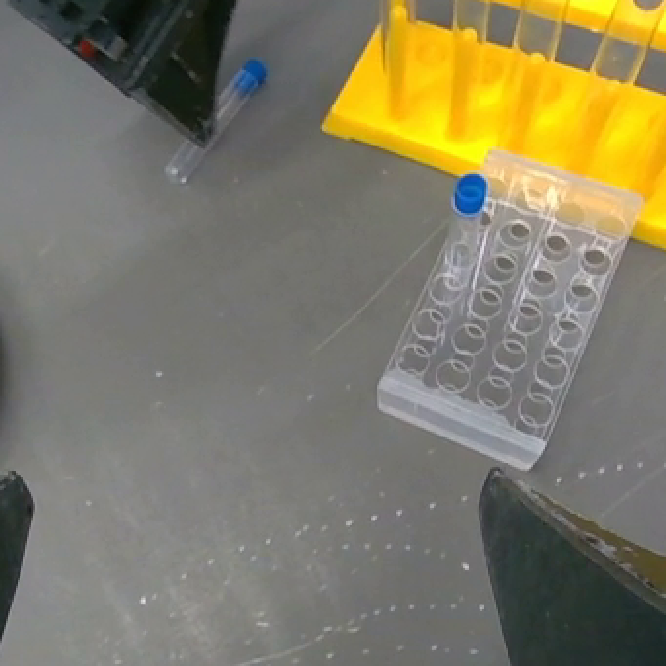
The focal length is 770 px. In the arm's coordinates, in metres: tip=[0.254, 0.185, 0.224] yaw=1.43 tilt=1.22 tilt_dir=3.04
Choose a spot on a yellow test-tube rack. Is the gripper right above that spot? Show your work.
Yellow test-tube rack: pixel (436, 96)
Where the gripper would land: (311, 593)
Gap right in the image ≈ 0.070 m
Gap up in the image ≈ 0.253 m
Image right, in the arm's axes = (cos(yaw), sin(yaw)) = (cos(1.43), sin(1.43)) = (0.140, 0.990)
Image up, in the arm's axes = (-sin(yaw), cos(yaw)) = (-0.990, 0.140)
Move = gap right × image right + gap up × image up = 0.070 × (0.140, 0.990) + 0.253 × (-0.990, 0.140) = (-0.241, 0.105) m
New position = tip + move = (0.254, 0.185) + (-0.241, 0.105) = (0.013, 0.290) m
Length of the move = √((-0.241)² + 0.105²) = 0.263 m
Lined up (within 0.02 m)? 0.263 ≥ 0.02, so no
